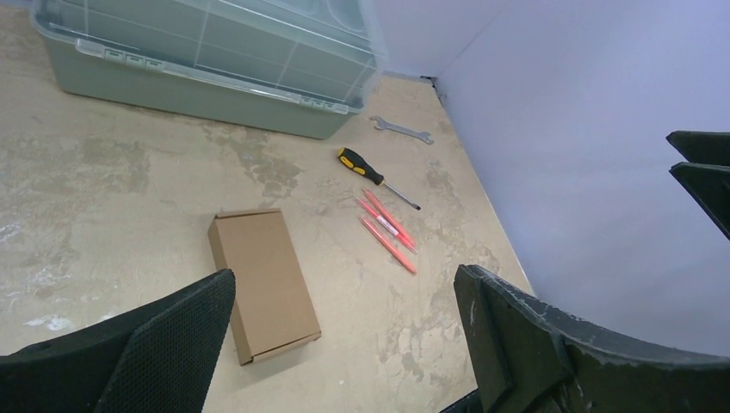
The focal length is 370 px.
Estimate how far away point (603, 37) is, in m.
0.725
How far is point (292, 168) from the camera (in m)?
0.624
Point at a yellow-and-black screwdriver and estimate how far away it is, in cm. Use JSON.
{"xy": [350, 159], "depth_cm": 67.5}
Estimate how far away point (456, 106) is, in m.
1.020
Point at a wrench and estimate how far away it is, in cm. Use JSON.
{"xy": [381, 125], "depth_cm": 80.4}
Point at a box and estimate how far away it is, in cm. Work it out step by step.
Pixel: (275, 324)
Opposite edges: (247, 212), (281, 351)
Apparent span = √((281 - 247)² + (351 - 212)²) = 143 px
Physical span ≈ 18.1 cm
Depth = focal length · physical span / apparent span = 370 · 18.1 / 143 = 46.8 cm
